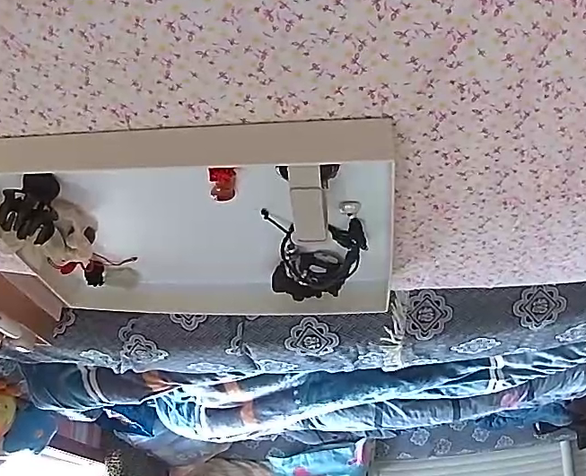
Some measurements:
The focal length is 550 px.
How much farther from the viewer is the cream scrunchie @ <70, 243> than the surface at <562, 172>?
Looks like 2.5 in.
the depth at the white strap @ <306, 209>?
Roughly 14.2 in from the viewpoint.
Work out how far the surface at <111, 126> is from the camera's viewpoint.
Looks like 13.8 in.
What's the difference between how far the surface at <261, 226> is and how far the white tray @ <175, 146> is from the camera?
That's about 4.4 in.
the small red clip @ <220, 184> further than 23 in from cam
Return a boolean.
False
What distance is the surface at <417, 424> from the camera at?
Close to 61.0 in.
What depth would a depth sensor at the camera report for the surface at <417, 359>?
34.2 in or so.
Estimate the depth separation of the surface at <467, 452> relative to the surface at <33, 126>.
Close to 77.0 in.
